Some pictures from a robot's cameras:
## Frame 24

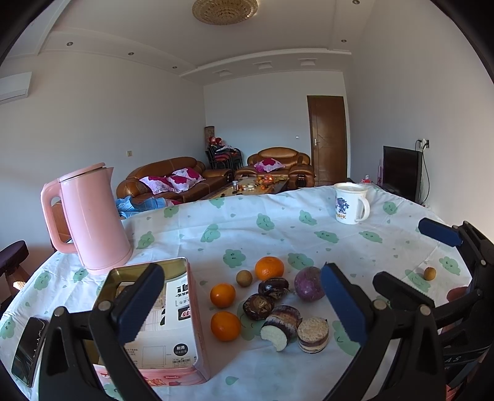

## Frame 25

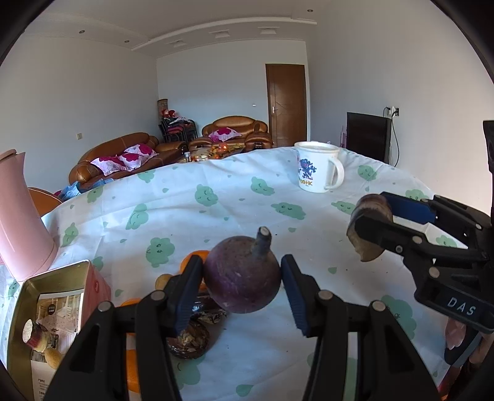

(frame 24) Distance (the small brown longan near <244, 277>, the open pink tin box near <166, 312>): 13.2 centimeters
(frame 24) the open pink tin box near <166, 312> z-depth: 23.3 centimeters
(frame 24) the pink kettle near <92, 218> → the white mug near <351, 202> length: 59.8 centimeters
